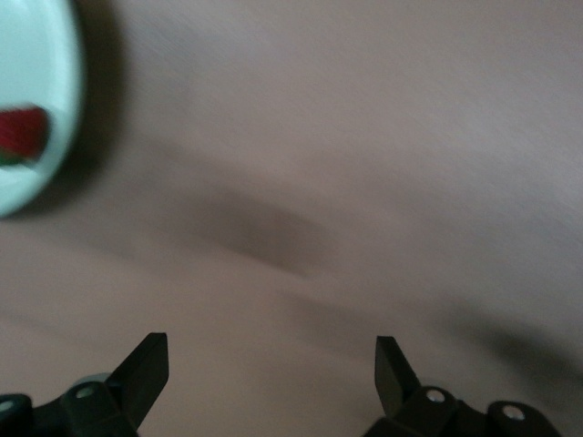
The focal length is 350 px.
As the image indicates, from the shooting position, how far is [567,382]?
0.777ft

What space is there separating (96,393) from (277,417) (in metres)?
0.196

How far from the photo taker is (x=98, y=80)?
0.198 meters

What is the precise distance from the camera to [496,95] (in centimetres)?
18.5

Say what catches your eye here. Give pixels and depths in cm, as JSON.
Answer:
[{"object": "plate", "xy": [37, 72], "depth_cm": 19.5}]

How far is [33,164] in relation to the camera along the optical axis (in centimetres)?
19.8

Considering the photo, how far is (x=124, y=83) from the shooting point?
0.198 metres

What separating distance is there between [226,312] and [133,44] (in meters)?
0.172

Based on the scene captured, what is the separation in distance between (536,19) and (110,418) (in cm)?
23.9

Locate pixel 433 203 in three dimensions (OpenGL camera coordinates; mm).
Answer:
(81, 11, -206)

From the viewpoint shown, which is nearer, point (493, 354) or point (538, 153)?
point (538, 153)

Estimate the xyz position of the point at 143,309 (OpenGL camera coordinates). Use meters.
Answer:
(-0.105, -0.061, -0.245)

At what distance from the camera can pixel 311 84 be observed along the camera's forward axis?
0.627ft

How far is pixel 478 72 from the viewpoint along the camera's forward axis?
0.183 m

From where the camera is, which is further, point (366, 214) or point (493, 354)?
point (493, 354)

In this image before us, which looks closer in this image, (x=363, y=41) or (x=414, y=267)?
(x=363, y=41)

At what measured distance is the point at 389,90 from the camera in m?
0.189

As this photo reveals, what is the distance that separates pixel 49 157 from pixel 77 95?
0.042 metres
